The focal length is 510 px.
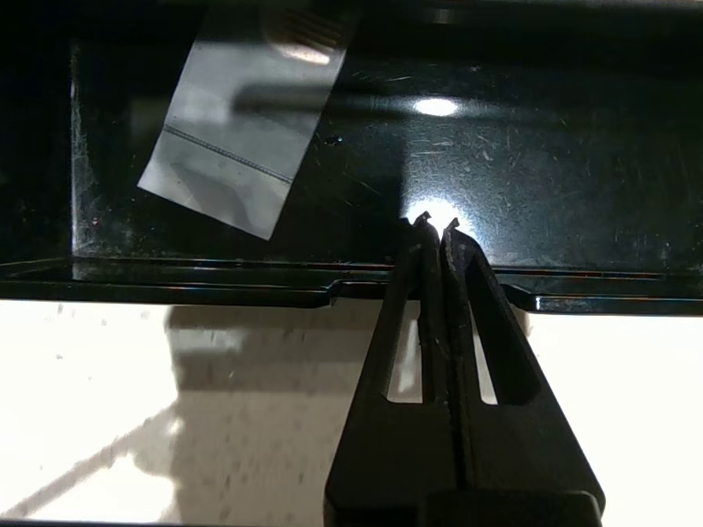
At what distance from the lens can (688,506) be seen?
6.60 inches

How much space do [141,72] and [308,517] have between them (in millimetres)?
146

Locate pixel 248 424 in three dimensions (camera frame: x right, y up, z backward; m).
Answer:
(-0.033, -0.052, -0.169)

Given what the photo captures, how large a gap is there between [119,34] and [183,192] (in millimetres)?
46

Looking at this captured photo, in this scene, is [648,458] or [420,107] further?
[648,458]

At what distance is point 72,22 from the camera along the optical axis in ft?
0.48

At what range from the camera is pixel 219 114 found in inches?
5.87

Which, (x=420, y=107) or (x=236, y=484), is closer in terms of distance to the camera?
(x=420, y=107)

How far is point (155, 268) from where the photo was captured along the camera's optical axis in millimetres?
151

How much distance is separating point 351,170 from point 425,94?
0.099 ft

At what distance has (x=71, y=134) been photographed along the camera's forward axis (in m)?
0.15

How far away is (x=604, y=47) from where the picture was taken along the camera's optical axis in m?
0.14

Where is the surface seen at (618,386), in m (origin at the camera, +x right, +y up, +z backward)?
(0.091, -0.042, -0.166)

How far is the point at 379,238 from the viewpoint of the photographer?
0.15m

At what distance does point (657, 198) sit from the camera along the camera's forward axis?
146mm

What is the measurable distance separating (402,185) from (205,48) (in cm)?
6.6

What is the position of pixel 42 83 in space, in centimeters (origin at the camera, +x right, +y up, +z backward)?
(-8.1, 4.7, -14.2)

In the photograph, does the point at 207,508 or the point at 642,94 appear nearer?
the point at 642,94

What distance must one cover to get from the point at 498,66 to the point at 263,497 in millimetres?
154

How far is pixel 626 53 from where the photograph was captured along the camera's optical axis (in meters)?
0.14

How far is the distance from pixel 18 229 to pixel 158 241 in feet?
0.11
